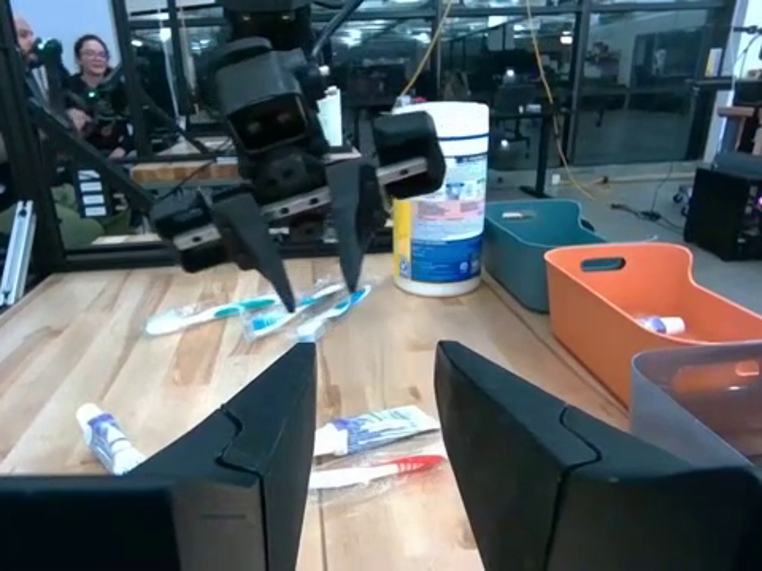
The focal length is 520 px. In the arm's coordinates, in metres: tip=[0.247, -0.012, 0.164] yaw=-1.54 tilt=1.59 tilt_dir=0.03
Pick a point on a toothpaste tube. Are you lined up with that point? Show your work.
Toothpaste tube: at (372, 429)
Going straight down, the gripper lands: below the picture
Error right in the picture ≈ 0.000 m
Error up in the picture ≈ 0.228 m
Picture right, in the arm's axes = (cos(yaw), sin(yaw)) = (cos(-1.54), sin(-1.54)) = (0.031, -1.000)
Picture up, in the arm's axes = (-sin(yaw), cos(yaw)) = (1.000, 0.031)
Move = error right × picture right + error up × picture up = 0.000 × (0.031, -1.000) + 0.228 × (1.000, 0.031) = (0.228, 0.007) m
Target = tip + move = (0.247, -0.012) + (0.228, 0.007) = (0.475, -0.005) m
Length of the move = √(0.228² + 0.007²) = 0.228 m
Lined up (within 0.02 m)? 0.228 ≥ 0.02, so no
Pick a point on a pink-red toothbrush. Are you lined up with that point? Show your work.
Pink-red toothbrush: at (372, 470)
Going straight down, the gripper lands: below the picture
Error right in the picture ≈ -0.002 m
Error up in the picture ≈ 0.186 m
Picture right, in the arm's axes = (cos(yaw), sin(yaw)) = (cos(-1.54), sin(-1.54)) = (0.031, -1.000)
Picture up, in the arm's axes = (-sin(yaw), cos(yaw)) = (1.000, 0.031)
Move = error right × picture right + error up × picture up = -0.002 × (0.031, -1.000) + 0.186 × (1.000, 0.031) = (0.186, 0.008) m
Target = tip + move = (0.247, -0.012) + (0.186, 0.008) = (0.433, -0.004) m
Length of the move = √(0.186² + 0.008²) = 0.186 m
Lined up (within 0.02 m)? 0.186 ≥ 0.02, so no
